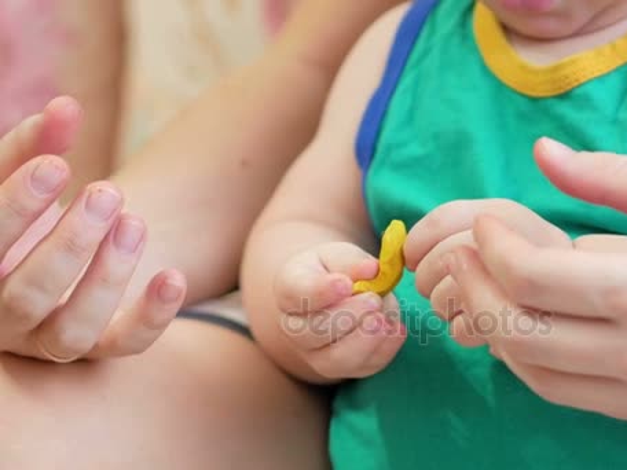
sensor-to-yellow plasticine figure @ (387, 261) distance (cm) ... 56
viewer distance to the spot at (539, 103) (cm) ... 62
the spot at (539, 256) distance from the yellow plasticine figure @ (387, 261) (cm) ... 10
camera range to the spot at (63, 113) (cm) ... 56
